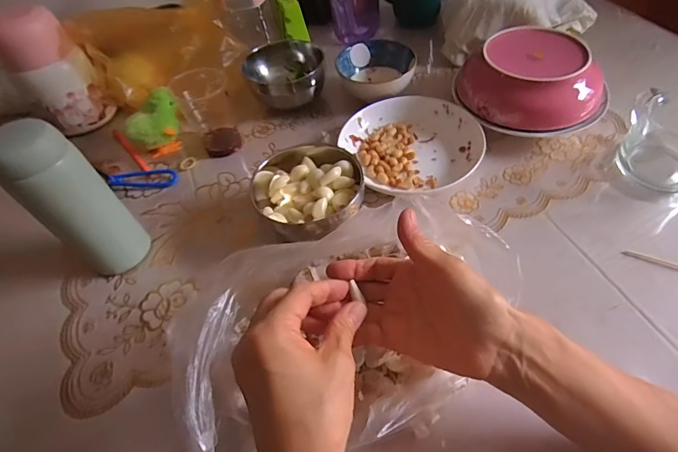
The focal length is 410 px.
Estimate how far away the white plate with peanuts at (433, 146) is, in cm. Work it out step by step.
Edge pixels: (337, 146), (485, 133)
Real size ≈ 19.0 cm
Size in pixels = √((485 − 337)² + (146 − 133)²) = 149 px
Distance from the camera = focal length × real size ÷ size in pixels = 410 × 19.0 ÷ 149 = 52.3 cm
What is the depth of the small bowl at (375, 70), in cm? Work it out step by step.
Edge pixels: (335, 66), (415, 66)
Real size ≈ 11.7 cm
Size in pixels = 415 − 335 = 80 px
Distance from the camera = focal length × real size ÷ size in pixels = 410 × 11.7 ÷ 80 = 60.0 cm
